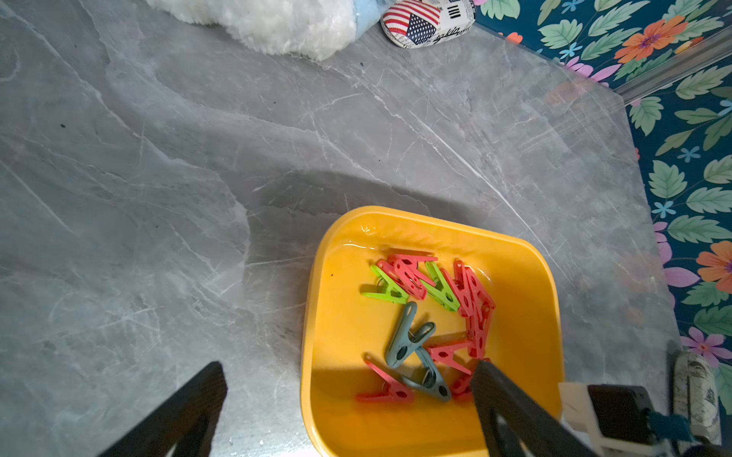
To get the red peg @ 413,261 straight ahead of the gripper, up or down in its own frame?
down
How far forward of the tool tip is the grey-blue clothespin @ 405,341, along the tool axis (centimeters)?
roughly 10.4 cm
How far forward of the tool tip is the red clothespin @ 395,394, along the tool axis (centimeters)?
roughly 7.9 cm
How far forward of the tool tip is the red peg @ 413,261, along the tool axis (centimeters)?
roughly 15.5 cm
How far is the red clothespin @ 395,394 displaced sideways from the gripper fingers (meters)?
right: 0.036 m
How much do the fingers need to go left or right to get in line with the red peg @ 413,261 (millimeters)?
right: 59 mm
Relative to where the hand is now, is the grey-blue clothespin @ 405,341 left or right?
right
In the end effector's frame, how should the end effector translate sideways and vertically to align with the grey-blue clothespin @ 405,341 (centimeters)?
right: 4.7 cm and down: 10.4 cm
